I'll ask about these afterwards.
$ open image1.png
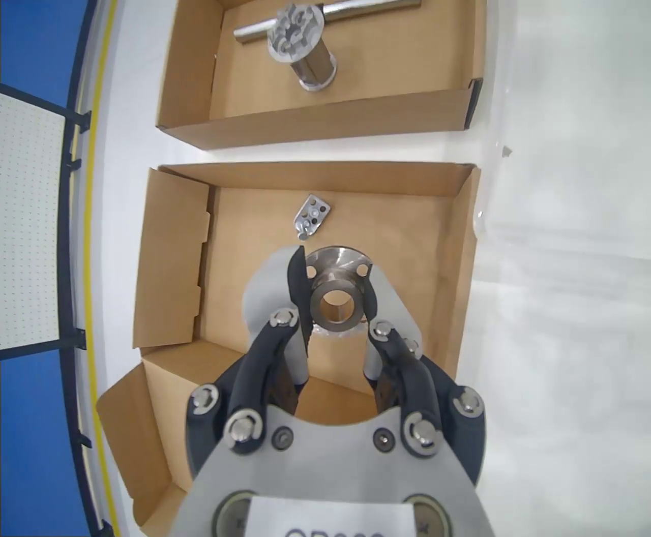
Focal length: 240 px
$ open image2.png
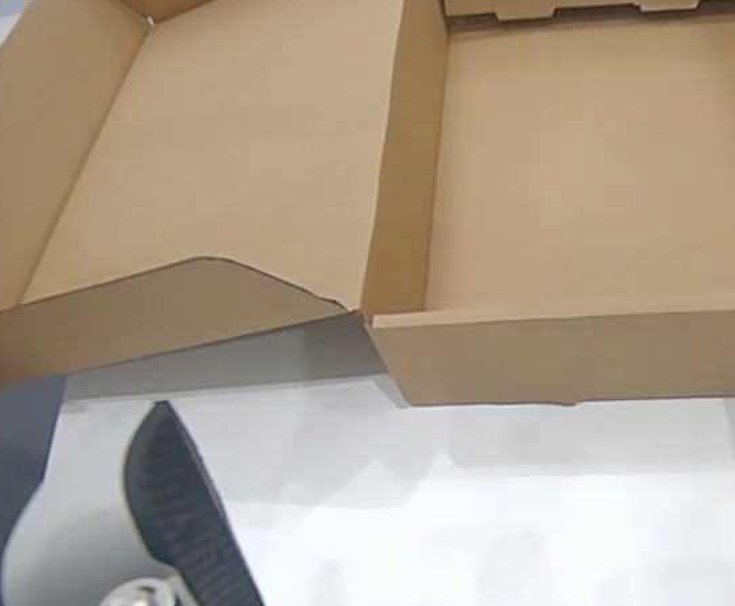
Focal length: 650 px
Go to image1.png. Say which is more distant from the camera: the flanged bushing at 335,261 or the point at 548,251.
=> point at 548,251
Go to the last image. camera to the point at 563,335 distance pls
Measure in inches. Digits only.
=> 9.6
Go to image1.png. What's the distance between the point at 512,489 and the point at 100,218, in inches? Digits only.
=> 27.2
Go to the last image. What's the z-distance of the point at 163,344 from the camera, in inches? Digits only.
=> 11.2
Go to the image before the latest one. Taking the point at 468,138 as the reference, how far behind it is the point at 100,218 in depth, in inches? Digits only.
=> 8.7
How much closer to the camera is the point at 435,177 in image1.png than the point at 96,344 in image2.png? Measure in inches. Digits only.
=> 4.2
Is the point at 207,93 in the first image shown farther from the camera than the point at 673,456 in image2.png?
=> yes
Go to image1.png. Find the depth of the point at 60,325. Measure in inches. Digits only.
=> 21.9
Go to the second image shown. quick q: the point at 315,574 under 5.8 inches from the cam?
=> no
